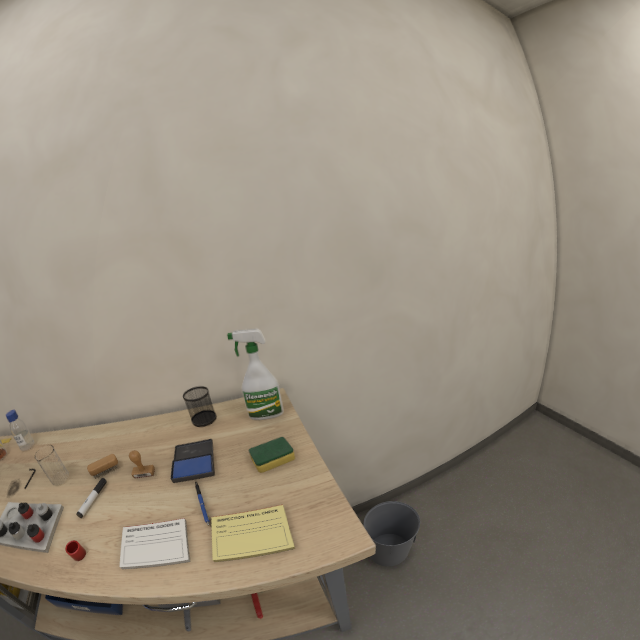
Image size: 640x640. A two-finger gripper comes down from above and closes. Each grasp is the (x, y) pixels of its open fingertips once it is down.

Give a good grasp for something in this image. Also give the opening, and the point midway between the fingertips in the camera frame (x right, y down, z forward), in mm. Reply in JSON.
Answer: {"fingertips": [[69, 561], [85, 544]], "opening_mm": 60, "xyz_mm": [-487, 468, 292]}

